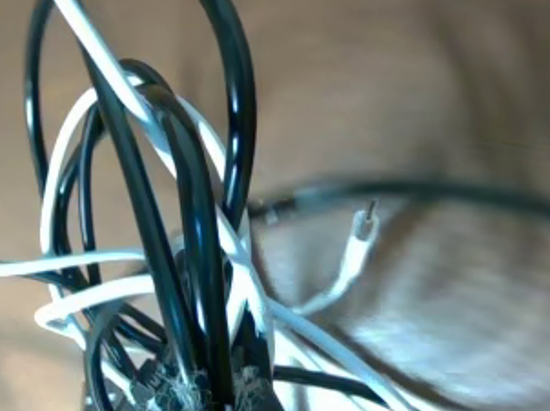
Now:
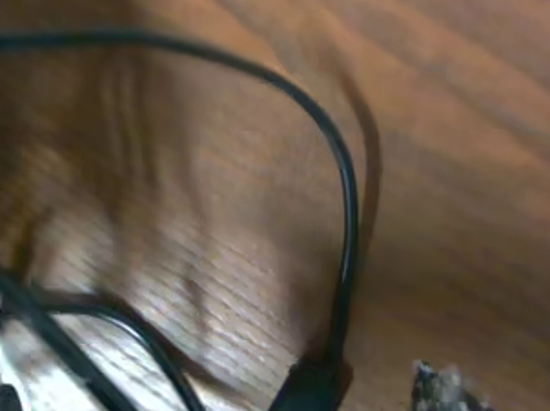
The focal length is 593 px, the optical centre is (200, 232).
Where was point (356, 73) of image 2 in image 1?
out of view
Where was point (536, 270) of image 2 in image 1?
out of view
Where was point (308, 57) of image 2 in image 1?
out of view
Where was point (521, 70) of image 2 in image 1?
out of view
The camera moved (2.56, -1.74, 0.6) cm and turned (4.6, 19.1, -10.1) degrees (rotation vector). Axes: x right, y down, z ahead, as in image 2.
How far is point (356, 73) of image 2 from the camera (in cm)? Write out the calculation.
Same point in image 1: out of view, so can't triangulate
Depth: about 15.6 cm
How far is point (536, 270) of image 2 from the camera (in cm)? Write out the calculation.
Same point in image 1: out of view, so can't triangulate
Depth: about 14.1 cm
